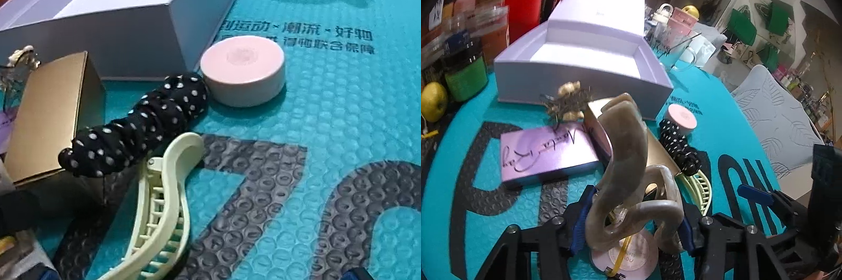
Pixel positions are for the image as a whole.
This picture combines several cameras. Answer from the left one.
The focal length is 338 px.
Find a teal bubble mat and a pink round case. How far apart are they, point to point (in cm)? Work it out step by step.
Teal bubble mat: at (399, 124), depth ~ 16.3 cm
Pink round case: at (243, 67), depth ~ 18.1 cm
Difference across the image ~ 9.2 cm
Depth difference = 18.1 - 16.3 = 1.8 cm
Total distance = sqrt(difference across the image**2 + depth difference**2) = sqrt(9.2**2 + 1.8**2) = 9.4 cm
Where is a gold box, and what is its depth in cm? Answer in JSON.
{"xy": [54, 119], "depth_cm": 16.5}
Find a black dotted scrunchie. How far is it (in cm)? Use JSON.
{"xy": [147, 124], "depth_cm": 16.3}
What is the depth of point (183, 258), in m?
0.146
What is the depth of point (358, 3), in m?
0.243
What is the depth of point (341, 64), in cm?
19.9
